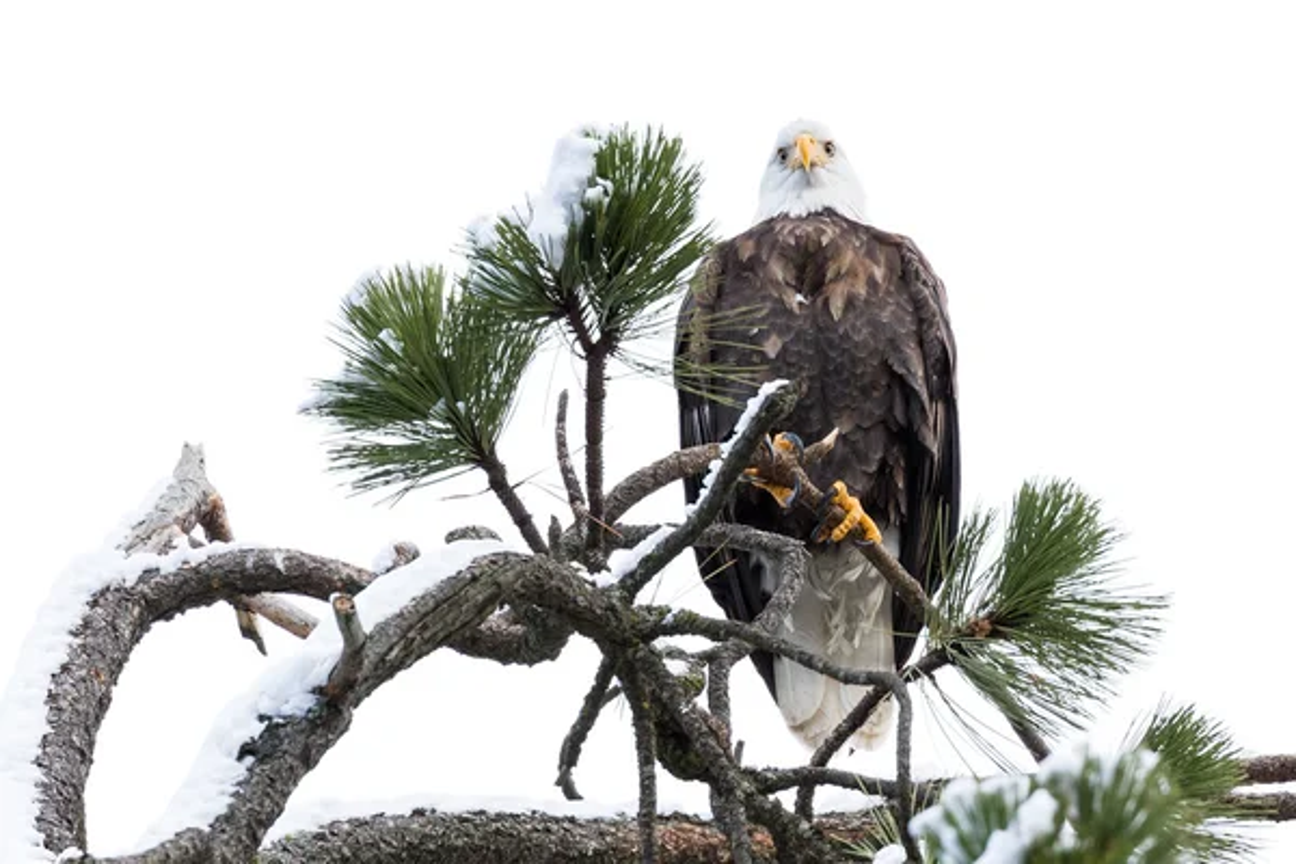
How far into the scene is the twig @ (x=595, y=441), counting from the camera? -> 3.22 m
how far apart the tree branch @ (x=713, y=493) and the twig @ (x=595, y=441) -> 0.20 m
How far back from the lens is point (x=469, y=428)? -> 3.24 m
